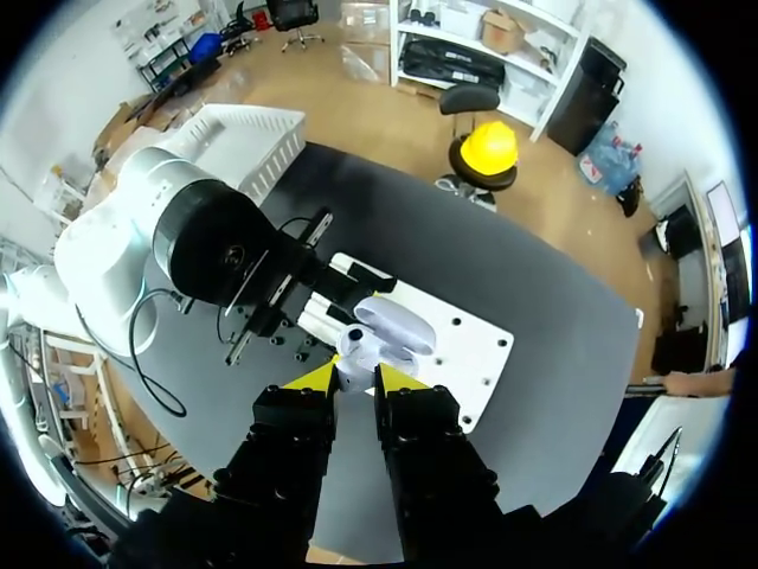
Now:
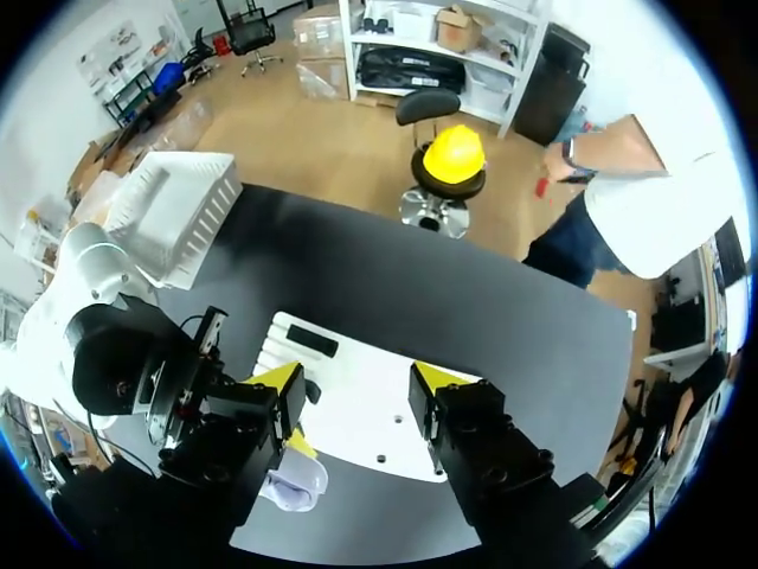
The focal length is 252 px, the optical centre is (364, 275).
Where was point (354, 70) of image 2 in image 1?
[397, 58]
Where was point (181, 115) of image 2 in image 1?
[220, 83]
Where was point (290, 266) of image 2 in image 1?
[351, 216]
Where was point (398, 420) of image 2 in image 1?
[438, 362]
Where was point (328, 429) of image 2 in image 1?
hidden
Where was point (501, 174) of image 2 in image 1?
[530, 175]
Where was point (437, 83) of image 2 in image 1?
[477, 80]
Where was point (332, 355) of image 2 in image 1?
[388, 291]
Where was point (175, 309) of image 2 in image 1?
hidden
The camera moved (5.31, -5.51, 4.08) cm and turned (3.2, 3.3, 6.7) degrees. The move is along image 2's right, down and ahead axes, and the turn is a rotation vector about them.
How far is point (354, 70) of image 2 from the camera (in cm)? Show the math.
Match in image 1: (397, 58)
Lens distortion: too large to triangulate
Estimated depth ≈ 133.5 cm
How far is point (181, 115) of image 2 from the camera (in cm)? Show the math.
Match in image 1: (220, 83)
Lens distortion: too large to triangulate
Estimated depth ≈ 130.1 cm
